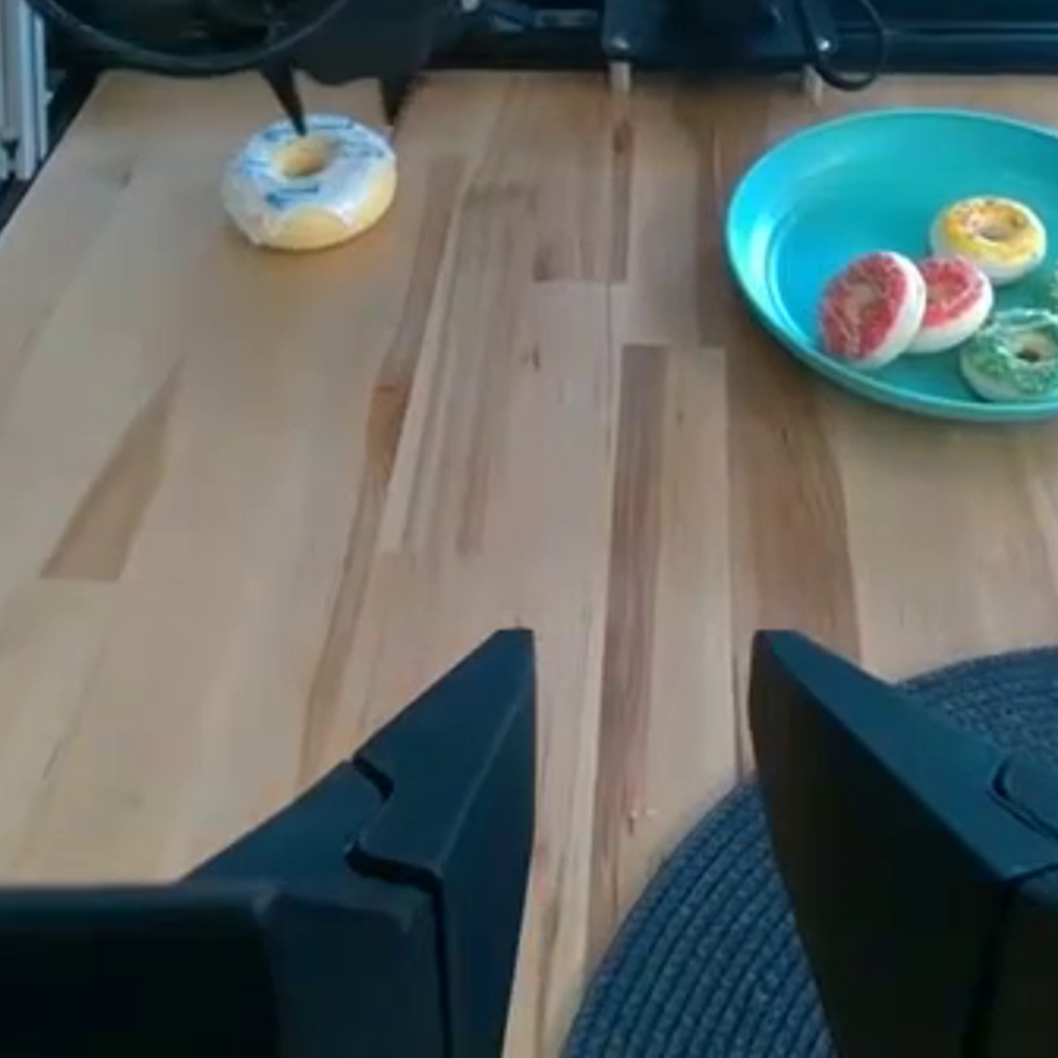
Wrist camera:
Prompt: If the camera were level and pointing due south, would the plate seen at [842, 193] be toward the west or east?
Response: west

Prompt: If the camera pans right, does the white iced donut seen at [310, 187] leave the frame later or earlier than whatever is at the centre right now?
Response: earlier

Prompt: If an object at the centre and the white iced donut were listed from right to left, would the white iced donut be listed after or before the centre object?
Response: after

